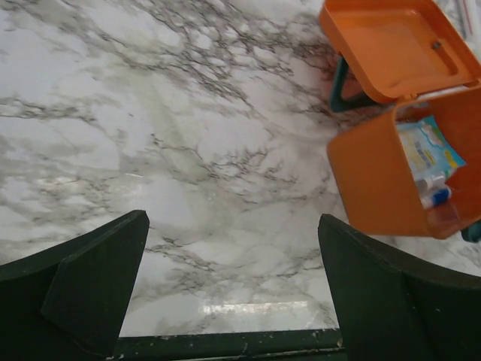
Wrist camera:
Prompt: How far forward along the tool axis does the light-blue packet sit relative to the gripper's fingertips (inches)? Round it.
Response: 9

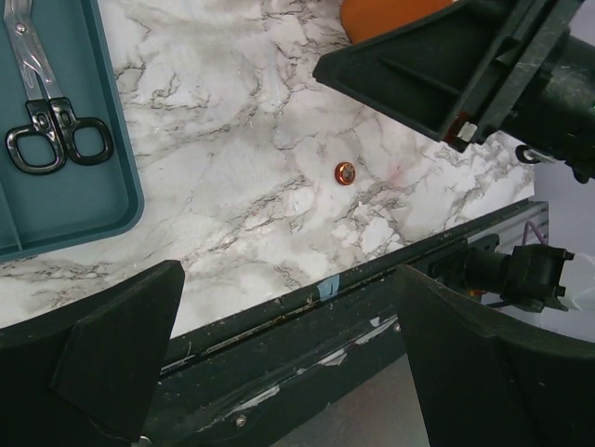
Prompt: How far forward along the tool axis does the teal tray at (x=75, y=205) sit relative to the gripper's fingertips (inches)? Round it.
Response: 4

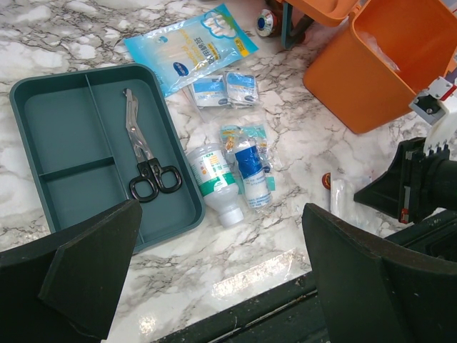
Prompt: How far forward along the tool axis does the yellow label at (x=238, y=42) sit relative to the gripper's fingertips (inches)? Round it.
Response: 14

